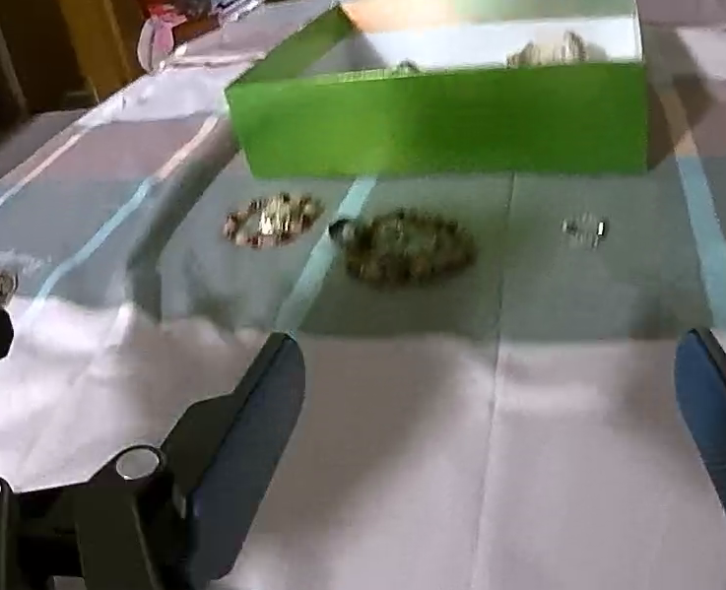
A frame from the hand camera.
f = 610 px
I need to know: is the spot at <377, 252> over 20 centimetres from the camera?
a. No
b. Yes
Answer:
b
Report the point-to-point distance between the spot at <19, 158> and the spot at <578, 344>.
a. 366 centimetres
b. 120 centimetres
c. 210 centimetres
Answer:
a
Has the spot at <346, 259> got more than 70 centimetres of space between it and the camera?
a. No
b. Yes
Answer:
a
